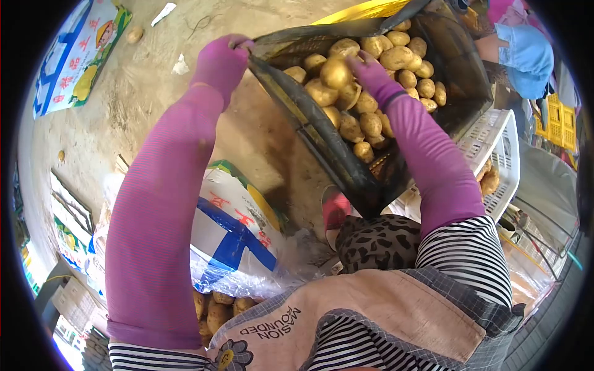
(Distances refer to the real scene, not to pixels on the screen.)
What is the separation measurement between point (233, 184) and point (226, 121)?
222mm

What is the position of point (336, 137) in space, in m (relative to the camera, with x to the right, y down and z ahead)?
(0.056, -0.086, 0.308)

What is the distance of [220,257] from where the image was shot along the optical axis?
0.231 metres

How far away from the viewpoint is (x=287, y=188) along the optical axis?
1.927ft

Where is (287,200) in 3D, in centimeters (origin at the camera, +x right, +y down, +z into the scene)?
(-5.1, 3.6, 60.0)

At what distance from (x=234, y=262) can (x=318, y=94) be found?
371mm

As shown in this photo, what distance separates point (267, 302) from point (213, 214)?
16.1cm

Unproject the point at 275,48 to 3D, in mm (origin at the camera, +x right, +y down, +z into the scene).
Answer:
(-47, -239, 256)

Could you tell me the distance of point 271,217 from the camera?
46.8 centimetres

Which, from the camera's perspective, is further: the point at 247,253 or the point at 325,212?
the point at 325,212

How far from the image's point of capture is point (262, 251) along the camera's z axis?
0.324 m

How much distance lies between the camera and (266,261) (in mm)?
320

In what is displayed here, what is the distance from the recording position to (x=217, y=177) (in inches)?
15.04

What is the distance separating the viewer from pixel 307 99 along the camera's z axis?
0.281m

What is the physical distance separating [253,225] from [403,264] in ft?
0.870

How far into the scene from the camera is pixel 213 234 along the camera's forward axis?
252mm

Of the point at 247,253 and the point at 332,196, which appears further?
the point at 332,196

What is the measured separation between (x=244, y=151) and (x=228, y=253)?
35.7 centimetres

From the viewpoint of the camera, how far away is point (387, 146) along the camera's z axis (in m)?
0.497

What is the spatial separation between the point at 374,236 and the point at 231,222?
0.791ft
